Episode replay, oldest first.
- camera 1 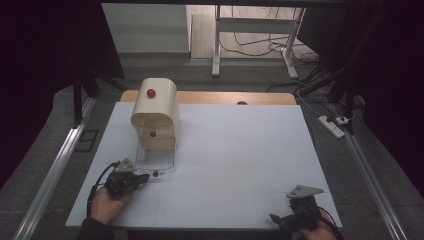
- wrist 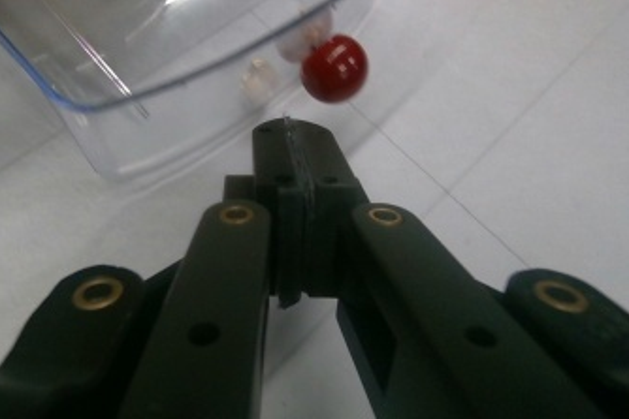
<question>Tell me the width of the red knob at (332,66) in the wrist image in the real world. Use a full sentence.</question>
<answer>The red knob at (332,66) in the wrist image measures 0.017 meters across.</answer>
